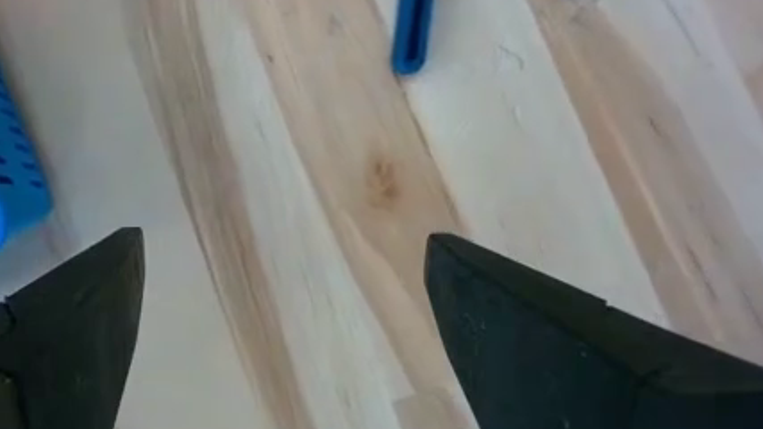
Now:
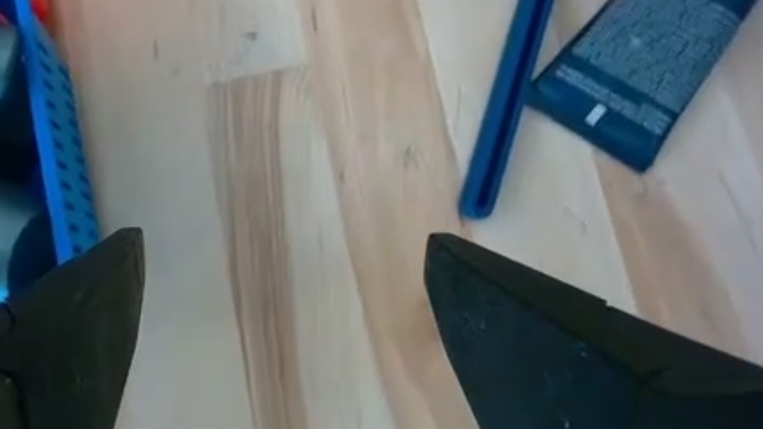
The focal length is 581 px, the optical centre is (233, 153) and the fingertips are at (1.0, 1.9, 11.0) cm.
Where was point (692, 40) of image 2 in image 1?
out of view
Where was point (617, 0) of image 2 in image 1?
out of view
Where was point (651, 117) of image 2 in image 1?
out of view
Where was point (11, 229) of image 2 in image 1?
out of view
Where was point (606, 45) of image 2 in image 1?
out of view
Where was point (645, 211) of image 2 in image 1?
[581, 33]
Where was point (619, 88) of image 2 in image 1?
out of view
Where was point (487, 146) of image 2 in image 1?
out of view
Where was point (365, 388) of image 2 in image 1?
[328, 264]
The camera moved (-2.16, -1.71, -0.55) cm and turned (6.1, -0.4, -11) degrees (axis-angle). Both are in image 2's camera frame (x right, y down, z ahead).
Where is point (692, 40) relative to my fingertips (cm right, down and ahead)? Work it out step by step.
Match in image 1: out of view, so can't triangulate
Estimated depth: about 18.6 cm
Right of the camera: about 14.9 cm
Down from the camera: about -3.7 cm
Offset = (right, down, depth) - fingertips = (14.9, -3.7, 18.6) - (1.0, 1.9, 11.0) = (13.9, -5.6, 7.6) cm
Would the fingertips close on that exact spot? no
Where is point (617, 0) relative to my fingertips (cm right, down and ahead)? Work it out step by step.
Match in image 1: out of view, so can't triangulate
Estimated depth: about 19.7 cm
Right of the camera: about 13.2 cm
Down from the camera: about -5.3 cm
Offset = (right, down, depth) - fingertips = (13.2, -5.3, 19.7) - (1.0, 1.9, 11.0) = (12.2, -7.2, 8.7) cm
Would the fingertips close on that exact spot? no
